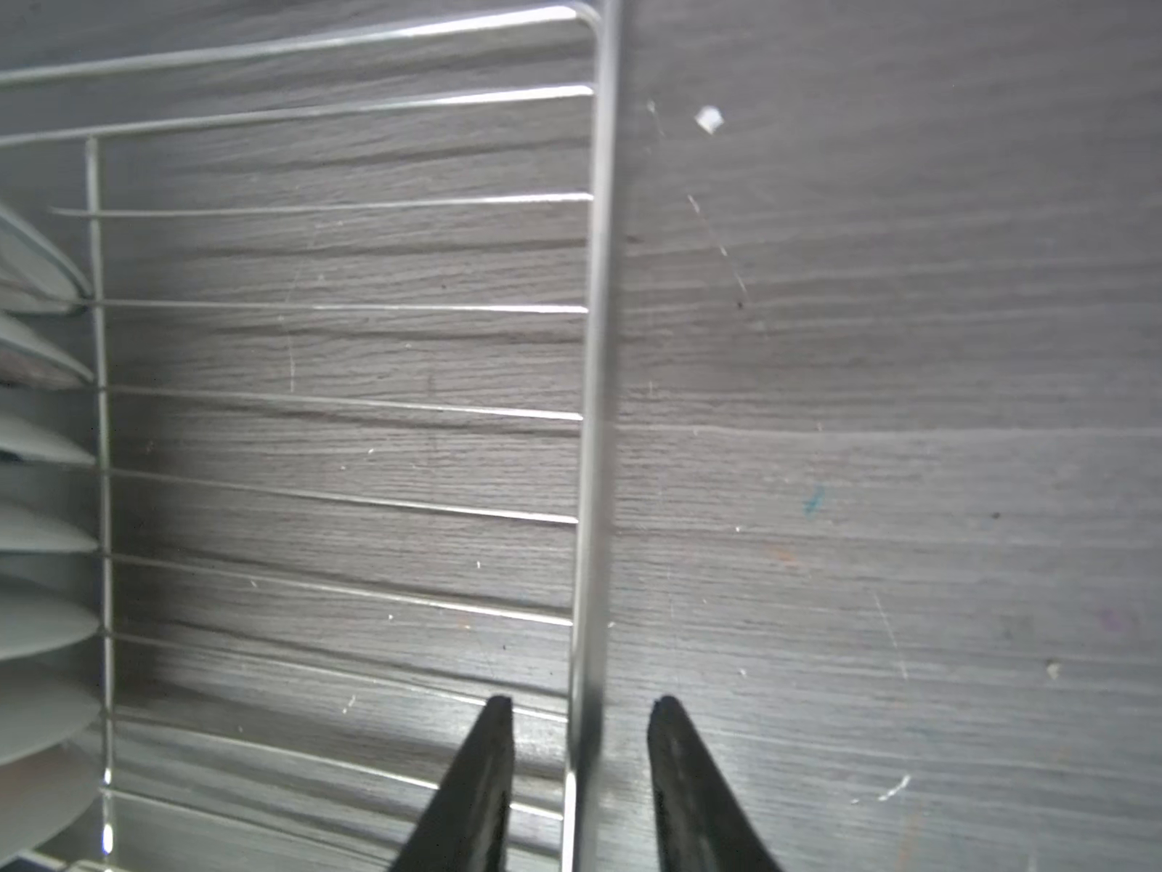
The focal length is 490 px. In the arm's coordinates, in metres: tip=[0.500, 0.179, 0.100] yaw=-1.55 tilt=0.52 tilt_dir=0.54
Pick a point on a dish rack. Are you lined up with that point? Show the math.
Dish rack: pixel (86, 137)
Going straight down, the gripper lands at: (643, 587)
Error right in the image ~ -0.243 m
Error up in the image ~ 0.173 m
Image right, in the arm's axes = (cos(yaw), sin(yaw)) = (cos(-1.55), sin(-1.55)) = (0.021, -1.000)
Image up, in the arm's axes = (-sin(yaw), cos(yaw)) = (1.000, 0.021)
Move = error right * image right + error up * image up = -0.243 * (0.021, -1.000) + 0.173 * (1.000, 0.021) = (0.168, 0.247) m
Goal = tip + move = (0.500, 0.179) + (0.168, 0.247) = (0.668, 0.426) m
Length of the move = sqrt(0.168**2 + 0.247**2) = 0.299 m
Lined up (within 0.02 m)? 0.299 >= 0.02, so no
